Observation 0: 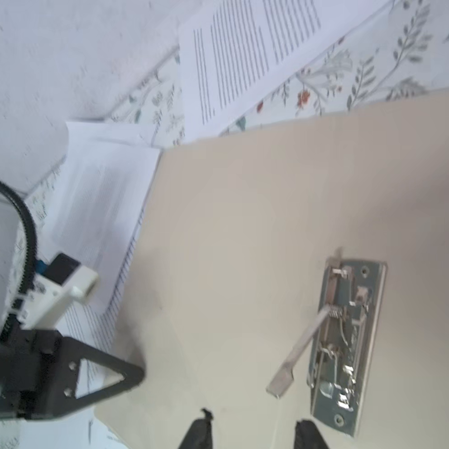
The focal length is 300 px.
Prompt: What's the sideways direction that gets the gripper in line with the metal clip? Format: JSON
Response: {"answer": "right"}

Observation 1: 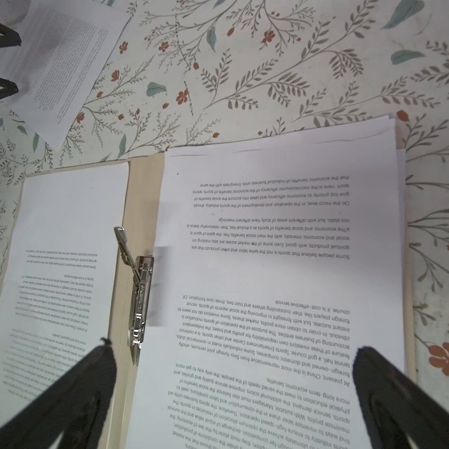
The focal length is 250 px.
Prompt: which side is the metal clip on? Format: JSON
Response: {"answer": "left"}

